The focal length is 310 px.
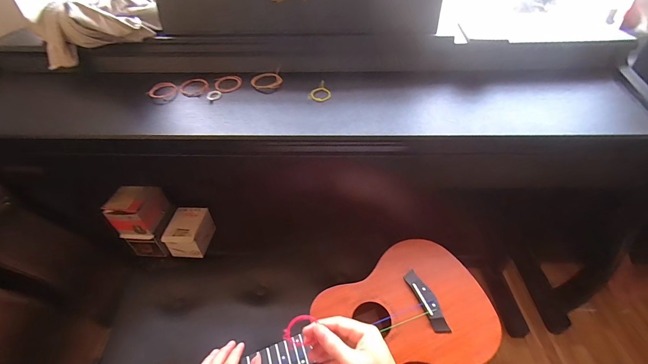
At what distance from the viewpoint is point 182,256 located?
1.177 m

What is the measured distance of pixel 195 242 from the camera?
1.135 m

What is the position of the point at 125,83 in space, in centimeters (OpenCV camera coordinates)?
(-44.1, -21.9, 68.2)

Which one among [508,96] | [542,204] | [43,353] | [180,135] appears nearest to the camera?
[180,135]

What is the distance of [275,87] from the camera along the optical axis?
64.9cm

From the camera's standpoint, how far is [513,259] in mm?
1302

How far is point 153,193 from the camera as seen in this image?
111.9cm

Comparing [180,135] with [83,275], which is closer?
[180,135]

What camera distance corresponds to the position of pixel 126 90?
0.664m

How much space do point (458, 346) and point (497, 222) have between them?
1050mm

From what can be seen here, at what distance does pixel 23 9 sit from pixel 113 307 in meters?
0.953

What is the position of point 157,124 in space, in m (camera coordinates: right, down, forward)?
(-0.316, -0.110, 0.584)

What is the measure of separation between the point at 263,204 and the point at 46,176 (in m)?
0.697

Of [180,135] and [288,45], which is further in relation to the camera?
[288,45]

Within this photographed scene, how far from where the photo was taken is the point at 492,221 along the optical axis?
1.334 metres

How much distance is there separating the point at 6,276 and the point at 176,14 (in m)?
0.864

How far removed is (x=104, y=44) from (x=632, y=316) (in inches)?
72.14

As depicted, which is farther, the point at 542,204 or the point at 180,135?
the point at 542,204

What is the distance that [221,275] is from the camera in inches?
50.12

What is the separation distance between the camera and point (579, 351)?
3.343 feet

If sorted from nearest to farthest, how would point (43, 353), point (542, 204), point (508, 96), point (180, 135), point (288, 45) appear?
point (180, 135) → point (508, 96) → point (288, 45) → point (43, 353) → point (542, 204)

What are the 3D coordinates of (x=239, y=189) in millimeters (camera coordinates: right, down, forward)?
(-349, 31, 1268)

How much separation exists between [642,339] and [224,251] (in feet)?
5.091
